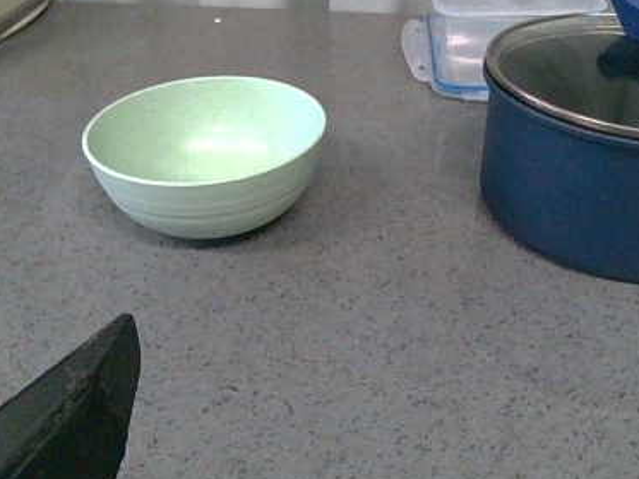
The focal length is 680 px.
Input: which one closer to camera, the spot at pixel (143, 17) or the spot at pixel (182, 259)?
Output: The spot at pixel (182, 259)
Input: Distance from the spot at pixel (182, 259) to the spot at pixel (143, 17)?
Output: 43.3 cm
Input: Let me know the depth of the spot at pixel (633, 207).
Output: 30.9 cm
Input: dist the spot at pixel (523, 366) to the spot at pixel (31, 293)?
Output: 23.8 cm
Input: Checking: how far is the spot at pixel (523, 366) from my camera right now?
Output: 29.6 cm
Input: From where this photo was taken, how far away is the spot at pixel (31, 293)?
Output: 34.8 cm
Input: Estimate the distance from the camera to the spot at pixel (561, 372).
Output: 29.2 cm
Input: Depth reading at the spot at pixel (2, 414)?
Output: 8.0 cm
